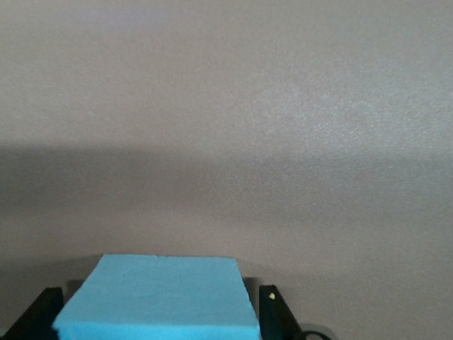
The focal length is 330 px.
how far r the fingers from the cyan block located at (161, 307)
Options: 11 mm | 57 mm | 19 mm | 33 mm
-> 57 mm
